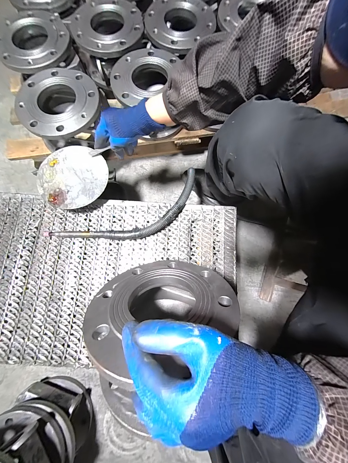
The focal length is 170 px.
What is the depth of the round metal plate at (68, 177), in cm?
42.1
